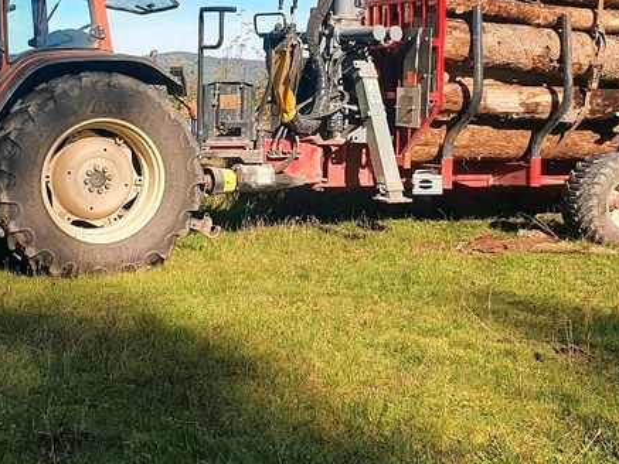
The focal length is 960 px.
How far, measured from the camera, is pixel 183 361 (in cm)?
512

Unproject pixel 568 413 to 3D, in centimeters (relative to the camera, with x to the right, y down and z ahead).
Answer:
(121, 84, 452)

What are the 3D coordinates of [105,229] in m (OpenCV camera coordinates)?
(-1.59, -0.02, 7.50)

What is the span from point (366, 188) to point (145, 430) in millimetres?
6841

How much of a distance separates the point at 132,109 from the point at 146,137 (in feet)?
0.81

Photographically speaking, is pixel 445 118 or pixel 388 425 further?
pixel 445 118

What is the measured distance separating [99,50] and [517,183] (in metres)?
4.61

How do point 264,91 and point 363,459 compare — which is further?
point 264,91

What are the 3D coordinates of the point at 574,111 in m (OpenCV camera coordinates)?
(2.72, -1.25, 9.79)

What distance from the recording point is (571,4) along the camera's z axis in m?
9.80

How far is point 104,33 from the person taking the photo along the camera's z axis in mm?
7592

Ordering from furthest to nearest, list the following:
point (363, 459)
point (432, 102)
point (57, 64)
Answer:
point (432, 102) > point (57, 64) > point (363, 459)

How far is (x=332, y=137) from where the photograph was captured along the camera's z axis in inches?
372

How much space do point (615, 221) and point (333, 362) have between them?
18.2ft

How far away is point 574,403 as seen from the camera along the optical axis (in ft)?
15.2

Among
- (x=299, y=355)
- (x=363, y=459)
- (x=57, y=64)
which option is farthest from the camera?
(x=57, y=64)

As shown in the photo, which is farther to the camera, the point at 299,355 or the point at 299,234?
the point at 299,234

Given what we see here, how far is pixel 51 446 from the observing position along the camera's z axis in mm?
4024

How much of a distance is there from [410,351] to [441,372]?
403mm

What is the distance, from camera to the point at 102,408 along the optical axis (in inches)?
175

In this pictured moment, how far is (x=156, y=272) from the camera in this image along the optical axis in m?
7.32

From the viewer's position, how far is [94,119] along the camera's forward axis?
23.5 feet

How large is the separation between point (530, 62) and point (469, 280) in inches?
115
